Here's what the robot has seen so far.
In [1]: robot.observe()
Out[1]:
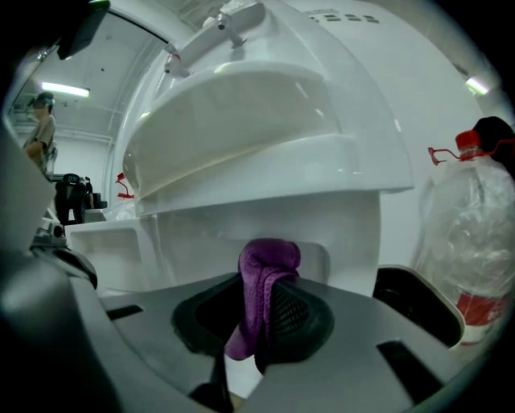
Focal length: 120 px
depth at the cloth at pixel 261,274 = 8.6 cm
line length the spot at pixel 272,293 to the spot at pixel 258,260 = 2.7 cm
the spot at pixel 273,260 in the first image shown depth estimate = 9.2 cm
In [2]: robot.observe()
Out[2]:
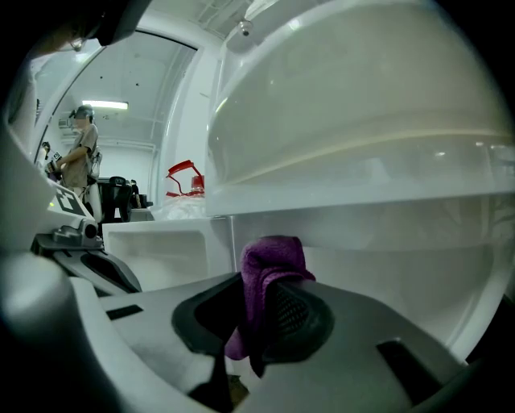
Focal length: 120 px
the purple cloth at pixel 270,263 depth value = 9.0 cm
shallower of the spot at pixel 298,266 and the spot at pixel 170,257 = the spot at pixel 298,266
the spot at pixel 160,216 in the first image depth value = 16.9 cm
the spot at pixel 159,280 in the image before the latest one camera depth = 16.3 cm
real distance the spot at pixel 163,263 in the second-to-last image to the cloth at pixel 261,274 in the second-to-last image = 19.2 cm
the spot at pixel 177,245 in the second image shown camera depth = 17.0 cm
